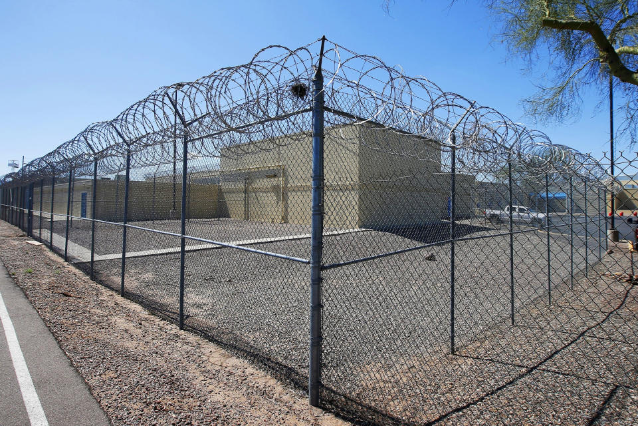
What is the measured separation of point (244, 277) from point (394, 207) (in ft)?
33.3

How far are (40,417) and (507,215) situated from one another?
21.3 feet

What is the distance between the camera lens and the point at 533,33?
7.23 meters

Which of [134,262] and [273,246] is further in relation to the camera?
[273,246]

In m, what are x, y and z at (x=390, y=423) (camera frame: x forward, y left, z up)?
(2.75, -0.55, -1.60)

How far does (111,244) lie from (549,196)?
42.8 feet

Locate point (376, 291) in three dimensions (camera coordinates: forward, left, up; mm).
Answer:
(6672, -1063, -1456)

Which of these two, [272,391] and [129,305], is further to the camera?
[129,305]

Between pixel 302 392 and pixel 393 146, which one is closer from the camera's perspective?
pixel 302 392

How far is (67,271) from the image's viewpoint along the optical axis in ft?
27.0

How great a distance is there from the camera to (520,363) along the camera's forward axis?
3.82m

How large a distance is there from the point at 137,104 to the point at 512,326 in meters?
6.00

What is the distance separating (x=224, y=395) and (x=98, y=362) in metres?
1.60

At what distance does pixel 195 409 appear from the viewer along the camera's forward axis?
2.96 metres

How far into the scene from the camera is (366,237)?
41.1 ft

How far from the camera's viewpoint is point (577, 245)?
1343cm

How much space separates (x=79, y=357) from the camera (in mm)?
3877

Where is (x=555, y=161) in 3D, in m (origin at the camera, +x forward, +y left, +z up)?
(4.42, -2.89, 0.63)

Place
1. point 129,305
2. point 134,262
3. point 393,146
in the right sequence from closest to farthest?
1. point 129,305
2. point 134,262
3. point 393,146

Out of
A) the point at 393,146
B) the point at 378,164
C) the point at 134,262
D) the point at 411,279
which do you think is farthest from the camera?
the point at 378,164

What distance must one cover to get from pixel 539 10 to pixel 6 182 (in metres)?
24.8

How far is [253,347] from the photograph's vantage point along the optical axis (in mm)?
4188

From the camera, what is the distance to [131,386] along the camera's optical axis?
10.8 feet
